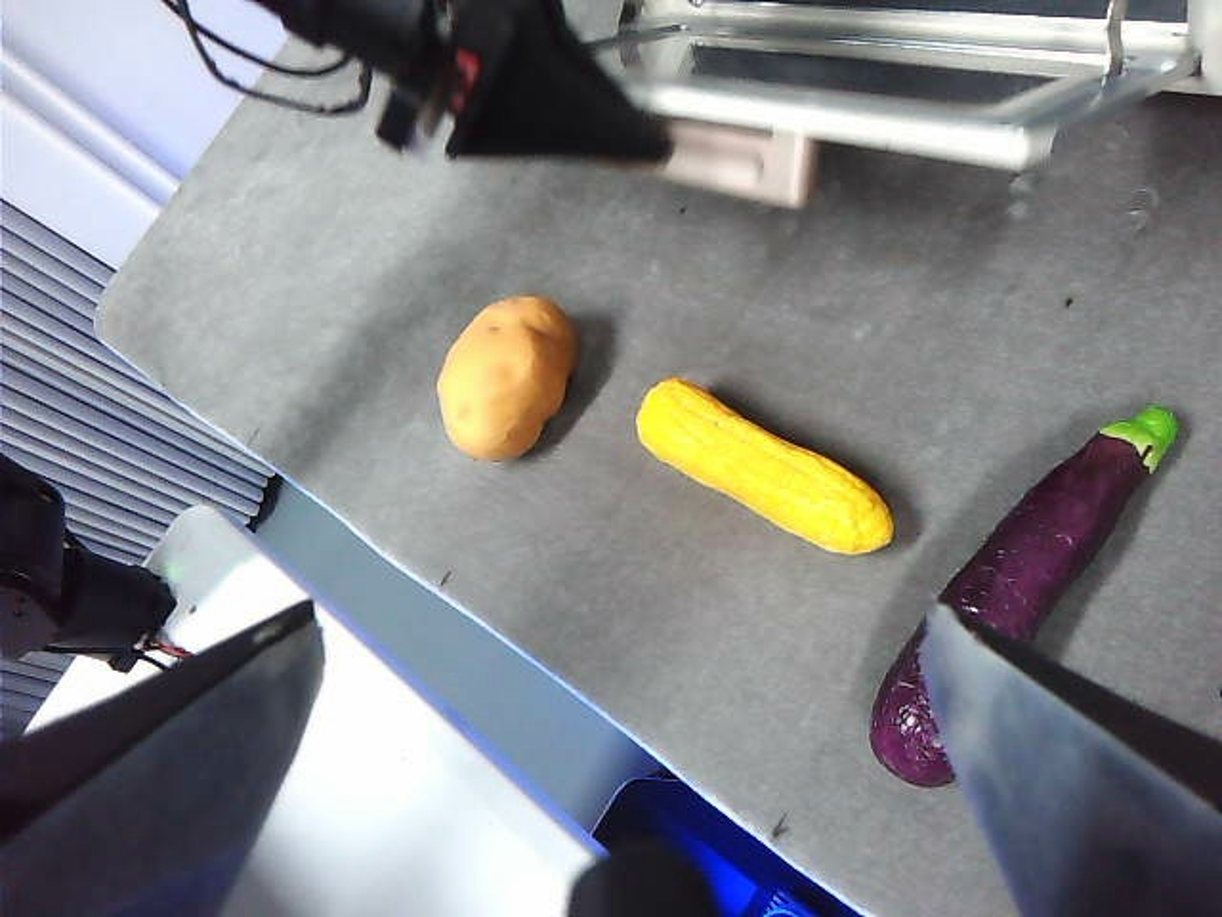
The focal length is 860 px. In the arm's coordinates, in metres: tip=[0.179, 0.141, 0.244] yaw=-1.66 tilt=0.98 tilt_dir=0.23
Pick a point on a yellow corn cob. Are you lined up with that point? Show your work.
Yellow corn cob: at (762, 465)
Going straight down, the gripper lands at: (885, 824)
Offset right in the picture ~ -0.024 m
Offset up in the picture ~ 0.134 m
Picture right, in the arm's axes = (cos(yaw), sin(yaw)) = (cos(-1.66), sin(-1.66)) = (-0.089, -0.996)
Picture up, in the arm's axes = (-sin(yaw), cos(yaw)) = (0.996, -0.089)
Move = offset right * picture right + offset up * picture up = -0.024 * (-0.089, -0.996) + 0.134 * (0.996, -0.089) = (0.136, 0.012) m
New position = tip + move = (0.179, 0.141) + (0.136, 0.012) = (0.315, 0.153) m
Length of the move = sqrt(0.136**2 + 0.012**2) = 0.137 m
Lined up (within 0.02 m)? 0.137 >= 0.02, so no
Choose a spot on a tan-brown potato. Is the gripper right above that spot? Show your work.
Tan-brown potato: at (506, 375)
Going straight down, the gripper lands at: (885, 824)
Offset right in the picture ~ -0.148 m
Offset up in the picture ~ 0.208 m
Picture right, in the arm's axes = (cos(yaw), sin(yaw)) = (cos(-1.66), sin(-1.66)) = (-0.089, -0.996)
Picture up, in the arm's axes = (-sin(yaw), cos(yaw)) = (0.996, -0.089)
Move = offset right * picture right + offset up * picture up = -0.148 * (-0.089, -0.996) + 0.208 * (0.996, -0.089) = (0.220, 0.129) m
New position = tip + move = (0.179, 0.141) + (0.220, 0.129) = (0.399, 0.270) m
Length of the move = sqrt(0.220**2 + 0.129**2) = 0.255 m
Lined up (within 0.02 m)? 0.255 >= 0.02, so no
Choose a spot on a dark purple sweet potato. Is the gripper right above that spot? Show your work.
Dark purple sweet potato: at (1022, 575)
Going straight down, the gripper lands at: (885, 824)
Offset right in the picture ~ 0.063 m
Offset up in the picture ~ 0.071 m
Picture right, in the arm's axes = (cos(yaw), sin(yaw)) = (cos(-1.66), sin(-1.66)) = (-0.089, -0.996)
Picture up, in the arm's axes = (-sin(yaw), cos(yaw)) = (0.996, -0.089)
Move = offset right * picture right + offset up * picture up = 0.063 * (-0.089, -0.996) + 0.071 * (0.996, -0.089) = (0.065, -0.069) m
New position = tip + move = (0.179, 0.141) + (0.065, -0.069) = (0.244, 0.072) m
Length of the move = sqrt(0.065**2 + (-0.069)**2) = 0.095 m
Lined up (within 0.02 m)? 0.095 >= 0.02, so no
